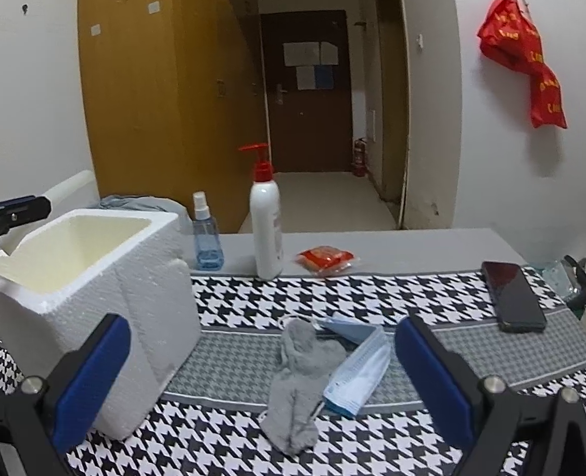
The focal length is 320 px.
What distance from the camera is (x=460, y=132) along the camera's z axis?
1199mm

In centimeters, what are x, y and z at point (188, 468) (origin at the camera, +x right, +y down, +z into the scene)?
(-8.3, 19.8, 20.8)

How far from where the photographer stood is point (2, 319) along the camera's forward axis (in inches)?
7.36

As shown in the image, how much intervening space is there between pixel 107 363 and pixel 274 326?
0.314 m

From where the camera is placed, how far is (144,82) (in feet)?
4.216

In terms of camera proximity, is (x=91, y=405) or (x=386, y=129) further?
(x=386, y=129)

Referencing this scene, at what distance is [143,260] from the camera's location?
9.86 inches

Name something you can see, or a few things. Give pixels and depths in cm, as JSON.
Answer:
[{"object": "grey sock", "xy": [295, 386], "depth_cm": 29.3}, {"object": "black phone", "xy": [514, 295], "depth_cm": 37.7}, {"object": "box", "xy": [137, 287], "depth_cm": 24.2}, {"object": "pale blue face mask", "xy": [358, 365], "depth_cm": 29.2}, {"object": "pump bottle", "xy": [267, 225], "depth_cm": 44.5}, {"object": "red packet", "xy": [327, 259], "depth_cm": 48.9}]

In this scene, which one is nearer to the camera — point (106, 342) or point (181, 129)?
point (106, 342)

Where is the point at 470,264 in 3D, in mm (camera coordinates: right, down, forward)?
(305, 47, 486)

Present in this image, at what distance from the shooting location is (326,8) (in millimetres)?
3080

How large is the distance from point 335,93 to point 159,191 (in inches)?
110.04

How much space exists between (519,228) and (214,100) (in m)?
1.912

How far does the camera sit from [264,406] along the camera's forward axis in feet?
0.913

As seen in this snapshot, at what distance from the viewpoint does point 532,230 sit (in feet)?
4.375

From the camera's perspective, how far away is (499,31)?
88.2cm

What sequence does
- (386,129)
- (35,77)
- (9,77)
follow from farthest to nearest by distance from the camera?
1. (386,129)
2. (35,77)
3. (9,77)

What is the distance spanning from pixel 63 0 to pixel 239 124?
167.6cm
